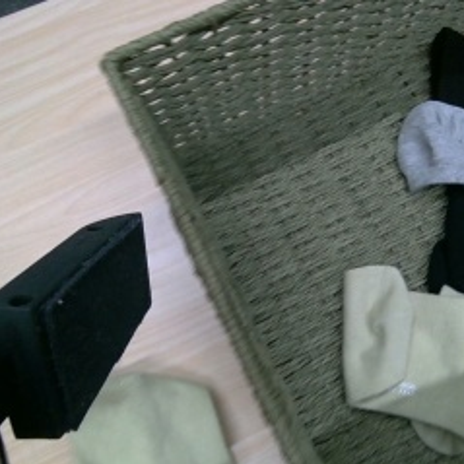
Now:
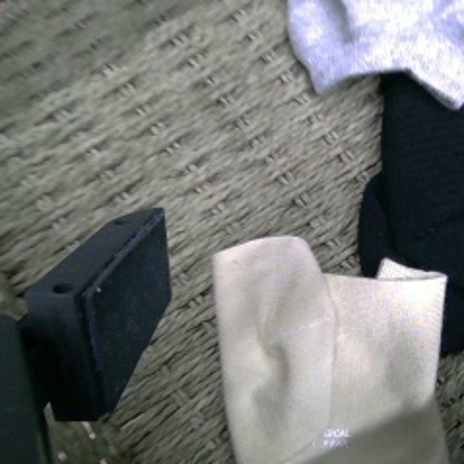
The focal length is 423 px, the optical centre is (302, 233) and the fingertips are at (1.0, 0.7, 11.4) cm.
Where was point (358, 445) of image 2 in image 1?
[420, 395]
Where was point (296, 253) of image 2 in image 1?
[393, 275]
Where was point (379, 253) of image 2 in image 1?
[441, 282]
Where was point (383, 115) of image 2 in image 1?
[447, 207]
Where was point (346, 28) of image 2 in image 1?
[431, 158]
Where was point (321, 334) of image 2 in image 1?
[404, 321]
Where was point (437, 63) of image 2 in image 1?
out of view
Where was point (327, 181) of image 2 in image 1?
[411, 240]
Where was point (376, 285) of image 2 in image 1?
[438, 299]
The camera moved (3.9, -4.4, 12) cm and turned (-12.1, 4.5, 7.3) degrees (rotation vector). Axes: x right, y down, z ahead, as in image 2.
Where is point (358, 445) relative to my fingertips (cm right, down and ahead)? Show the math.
Match in image 1: (420, 395)
Lens distortion: small
Without the rotation = (420, 395) rotated by (12.1, -4.5, -7.3) degrees = (392, 284)
Parallax in y = 284 - 445 = -161 px
Pixels from centre = 284 - 233 = 51 px
Depth = (focal length * move down - pixels from centre * move ahead) / parallax = (423 * (-4.4) - 51 * 12) / (-161) = (-1861.2 - 612) / (-161) = -2473.2 / (-161) = 15.4 cm
Right of the camera = (x - centre x) * depth / focal length = (358 - 302) * 15.4 / 423 = 2.0 cm
Down from the camera = (y - centre y) * depth / focal length = (445 - 233) * 15.4 / 423 = 7.7 cm
Offset = (right, down, depth) - fingertips = (2.0, 7.7, 15.4) - (1.0, 0.7, 11.4) = (1.0, 7.0, 4.0) cm
Between the fingers? no
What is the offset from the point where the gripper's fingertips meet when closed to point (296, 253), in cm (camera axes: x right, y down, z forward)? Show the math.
Match in image 1: (393, 275)
Lens distortion: small
Without the rotation = (393, 275) rotated by (12.1, -4.5, -7.3) degrees = (358, 176)
Parallax in y = 176 - 253 = -77 px
Pixels from centre = 176 - 233 = -57 px
Depth = (focal length * move down - pixels from centre * move ahead) / parallax = (423 * (-4.4) - (-57) * 12) / (-77) = (-1861.2 - (-684)) / (-77) = -1177.2 / (-77) = 15.3 cm
Right of the camera = (x - centre x) * depth / focal length = (296 - 302) * 15.3 / 423 = -0.2 cm
Down from the camera = (y - centre y) * depth / focal length = (253 - 233) * 15.3 / 423 = 0.7 cm
Offset = (right, down, depth) - fingertips = (-0.2, 0.7, 15.3) - (1.0, 0.7, 11.4) = (-1.2, 0.0, 3.9) cm
Between the fingers? no
